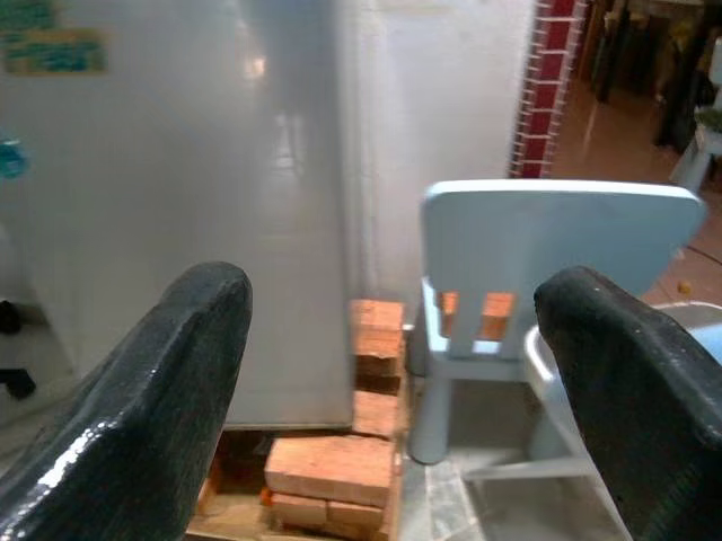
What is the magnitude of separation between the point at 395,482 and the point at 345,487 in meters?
0.143

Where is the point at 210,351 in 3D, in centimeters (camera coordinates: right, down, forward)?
(-2.6, 1.4, 7.6)

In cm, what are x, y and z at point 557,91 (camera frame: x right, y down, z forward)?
(36.1, -32.3, 82.2)

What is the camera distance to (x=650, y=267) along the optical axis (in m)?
0.641

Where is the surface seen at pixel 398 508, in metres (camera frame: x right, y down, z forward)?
(0.072, 0.464, 0.865)

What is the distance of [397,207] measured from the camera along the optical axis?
1007mm

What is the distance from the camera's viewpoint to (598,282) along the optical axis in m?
0.090

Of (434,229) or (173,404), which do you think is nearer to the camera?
(173,404)

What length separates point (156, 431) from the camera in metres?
0.060

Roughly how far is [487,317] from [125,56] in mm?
623

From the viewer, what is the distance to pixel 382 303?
1089 mm

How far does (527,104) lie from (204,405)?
35.51 inches

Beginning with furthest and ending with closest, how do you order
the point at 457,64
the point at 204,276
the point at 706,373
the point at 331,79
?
the point at 457,64
the point at 331,79
the point at 204,276
the point at 706,373

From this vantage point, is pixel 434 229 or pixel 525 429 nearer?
pixel 434 229

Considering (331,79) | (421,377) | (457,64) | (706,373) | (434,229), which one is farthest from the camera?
(421,377)

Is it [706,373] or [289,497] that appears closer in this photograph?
[706,373]

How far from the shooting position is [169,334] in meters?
0.068

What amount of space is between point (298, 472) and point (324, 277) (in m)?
0.367

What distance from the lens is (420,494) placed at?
897 mm

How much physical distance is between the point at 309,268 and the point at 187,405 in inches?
20.18

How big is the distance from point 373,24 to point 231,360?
87.1 cm

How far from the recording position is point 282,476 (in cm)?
74.8

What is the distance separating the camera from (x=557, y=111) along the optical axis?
0.842m
